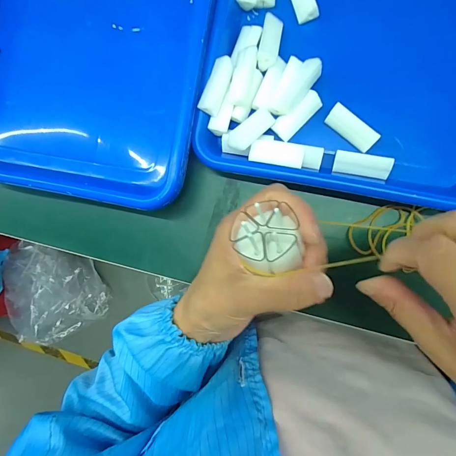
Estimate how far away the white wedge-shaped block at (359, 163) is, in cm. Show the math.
Edge pixels: (333, 161), (392, 169)
Real span ~ 5.0 cm
Span in the image = sqrt((392 - 333)**2 + (169 - 161)**2) = 60 px
Focal length ~ 310 px
Depth = focal length * real span / span in the image = 310 * 5.0 / 60 = 25.8 cm
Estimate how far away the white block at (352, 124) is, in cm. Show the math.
Edge pixels: (329, 111), (373, 146)
Real span ~ 4.7 cm
Span in the image = sqrt((373 - 329)**2 + (146 - 111)**2) = 56 px
Depth = focal length * real span / span in the image = 310 * 4.7 / 56 = 26.0 cm
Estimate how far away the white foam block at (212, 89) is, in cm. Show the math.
Edge pixels: (228, 56), (205, 113)
Real span ~ 5.4 cm
Span in the image = sqrt((228 - 205)**2 + (113 - 56)**2) = 61 px
Depth = focal length * real span / span in the image = 310 * 5.4 / 61 = 27.4 cm
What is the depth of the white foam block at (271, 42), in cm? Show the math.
Edge pixels: (272, 14), (263, 71)
Real span ~ 5.1 cm
Span in the image = sqrt((272 - 263)**2 + (71 - 14)**2) = 58 px
Depth = focal length * real span / span in the image = 310 * 5.1 / 58 = 27.3 cm
